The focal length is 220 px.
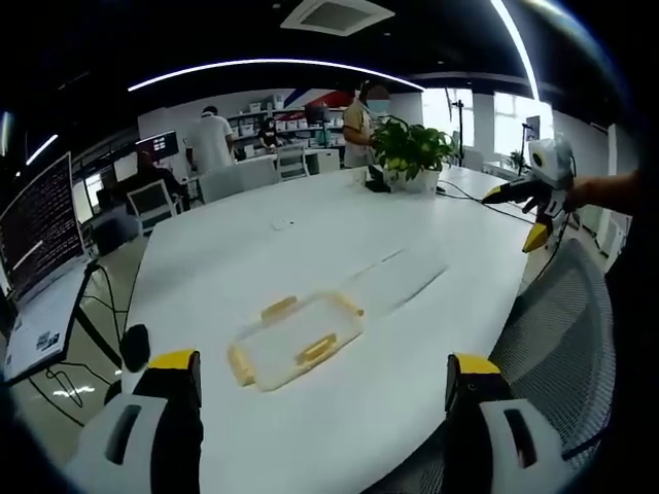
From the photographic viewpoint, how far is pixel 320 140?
428.0 cm

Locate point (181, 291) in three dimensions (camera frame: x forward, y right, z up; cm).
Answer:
(39.4, -31.3, -8.1)

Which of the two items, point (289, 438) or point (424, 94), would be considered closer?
point (289, 438)

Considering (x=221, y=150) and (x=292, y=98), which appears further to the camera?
(x=292, y=98)

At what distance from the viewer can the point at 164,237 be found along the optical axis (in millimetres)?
682

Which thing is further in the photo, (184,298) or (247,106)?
(247,106)

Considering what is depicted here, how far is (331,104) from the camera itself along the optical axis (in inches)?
208.19

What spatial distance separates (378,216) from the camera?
0.65 m

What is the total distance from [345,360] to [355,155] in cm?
169.2

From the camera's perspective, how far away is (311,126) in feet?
15.83

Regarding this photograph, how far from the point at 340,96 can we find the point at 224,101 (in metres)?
3.33

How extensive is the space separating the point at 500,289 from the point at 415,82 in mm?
6955

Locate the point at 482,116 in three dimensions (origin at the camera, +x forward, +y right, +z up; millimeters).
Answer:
(3337, 3675, 3230)

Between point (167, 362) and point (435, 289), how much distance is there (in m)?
0.39

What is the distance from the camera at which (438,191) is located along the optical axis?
0.87 metres

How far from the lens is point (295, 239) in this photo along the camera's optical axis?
0.56 metres

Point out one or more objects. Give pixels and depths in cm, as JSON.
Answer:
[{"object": "container", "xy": [293, 340], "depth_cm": 29.2}, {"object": "counter", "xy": [309, 238], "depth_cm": 55.5}]

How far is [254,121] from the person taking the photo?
473.2cm
